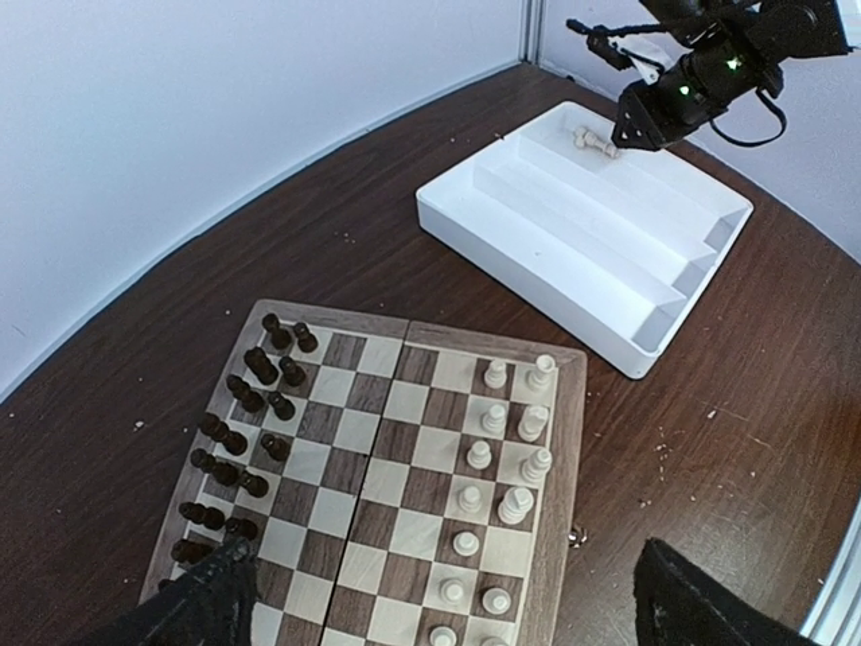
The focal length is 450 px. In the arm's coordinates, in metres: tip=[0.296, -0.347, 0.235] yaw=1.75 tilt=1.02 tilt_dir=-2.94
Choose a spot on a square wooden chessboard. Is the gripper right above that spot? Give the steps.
Square wooden chessboard: pixel (359, 517)
Where the gripper would land: (459, 594)
Offset right in the image ≈ -0.066 m
Offset up in the image ≈ 0.050 m
Image right, in the arm's axes = (cos(yaw), sin(yaw)) = (cos(1.75), sin(1.75)) = (-0.178, 0.984)
Image up, in the arm's axes = (-sin(yaw), cos(yaw)) = (-0.984, -0.178)
Move = offset right * image right + offset up * image up = -0.066 * (-0.178, 0.984) + 0.050 * (-0.984, -0.178) = (-0.037, -0.074) m
New position = tip + move = (0.296, -0.347) + (-0.037, -0.074) = (0.259, -0.421) m
Length of the move = sqrt((-0.037)^2 + (-0.074)^2) = 0.083 m
Lined up (within 0.02 m)? 0.083 >= 0.02, so no
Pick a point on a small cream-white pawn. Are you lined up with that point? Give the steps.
Small cream-white pawn: pixel (536, 464)
Where the gripper would land: (459, 594)
Offset right in the image ≈ 0.048 m
Offset up in the image ≈ 0.076 m
Image right, in the arm's axes = (cos(yaw), sin(yaw)) = (cos(1.75), sin(1.75)) = (-0.178, 0.984)
Image up, in the arm's axes = (-sin(yaw), cos(yaw)) = (-0.984, -0.178)
Move = offset right * image right + offset up * image up = 0.048 * (-0.178, 0.984) + 0.076 * (-0.984, -0.178) = (-0.083, 0.034) m
New position = tip + move = (0.296, -0.347) + (-0.083, 0.034) = (0.213, -0.313) m
Length of the move = sqrt((-0.083)^2 + 0.034^2) = 0.090 m
Lined up (within 0.02 m)? 0.090 >= 0.02, so no
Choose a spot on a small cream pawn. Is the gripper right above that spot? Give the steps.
Small cream pawn: pixel (479, 458)
Where the gripper would land: (459, 594)
Offset right in the image ≈ 0.014 m
Offset up in the image ≈ 0.087 m
Image right, in the arm's axes = (cos(yaw), sin(yaw)) = (cos(1.75), sin(1.75)) = (-0.178, 0.984)
Image up, in the arm's axes = (-sin(yaw), cos(yaw)) = (-0.984, -0.178)
Move = offset right * image right + offset up * image up = 0.014 * (-0.178, 0.984) + 0.087 * (-0.984, -0.178) = (-0.088, -0.002) m
New position = tip + move = (0.296, -0.347) + (-0.088, -0.002) = (0.208, -0.349) m
Length of the move = sqrt((-0.088)^2 + (-0.002)^2) = 0.088 m
Lined up (within 0.02 m)? 0.088 >= 0.02, so no
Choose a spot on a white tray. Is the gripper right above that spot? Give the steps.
White tray: pixel (608, 242)
Where the gripper would land: (459, 594)
Offset right in the image ≈ 0.156 m
Offset up in the image ≈ 0.312 m
Image right, in the arm's axes = (cos(yaw), sin(yaw)) = (cos(1.75), sin(1.75)) = (-0.178, 0.984)
Image up, in the arm's axes = (-sin(yaw), cos(yaw)) = (-0.984, -0.178)
Move = offset right * image right + offset up * image up = 0.156 * (-0.178, 0.984) + 0.312 * (-0.984, -0.178) = (-0.335, 0.098) m
New position = tip + move = (0.296, -0.347) + (-0.335, 0.098) = (-0.039, -0.249) m
Length of the move = sqrt((-0.335)^2 + 0.098^2) = 0.349 m
Lined up (within 0.02 m)? 0.349 >= 0.02, so no
